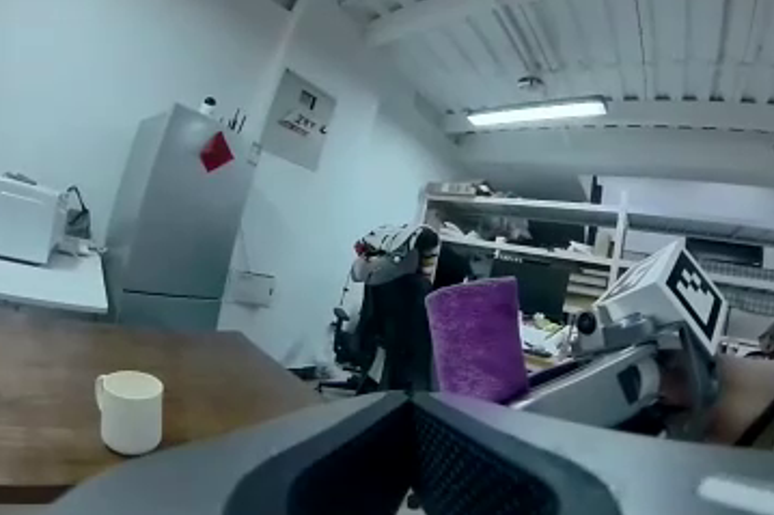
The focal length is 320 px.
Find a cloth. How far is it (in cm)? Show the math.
Location: (477, 348)
Edges: (433, 348), (521, 338)
Apparent span = sqrt((521 - 433)^2 + (348 - 338)^2) = 89 px
Actual span ≈ 4.7 cm
Distance = focal length * actual span / apparent span = 320 * 4.7 / 89 = 16.9 cm
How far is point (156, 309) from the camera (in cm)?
128.9
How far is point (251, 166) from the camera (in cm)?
164.1
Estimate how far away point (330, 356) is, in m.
2.691
